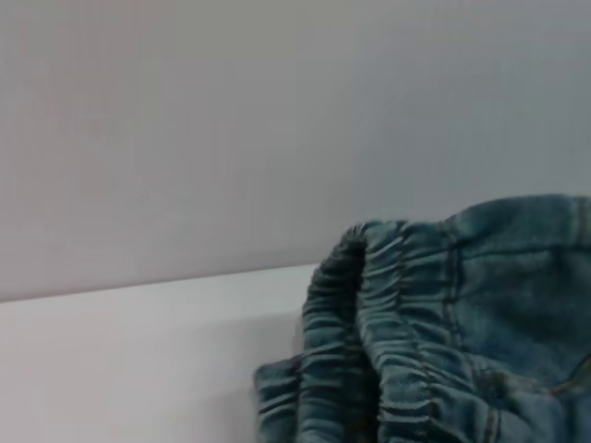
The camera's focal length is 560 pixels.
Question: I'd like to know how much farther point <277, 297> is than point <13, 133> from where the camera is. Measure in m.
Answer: 0.06

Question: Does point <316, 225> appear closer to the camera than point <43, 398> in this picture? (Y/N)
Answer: N

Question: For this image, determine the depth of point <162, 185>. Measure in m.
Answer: 0.30

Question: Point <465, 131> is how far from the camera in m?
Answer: 0.34

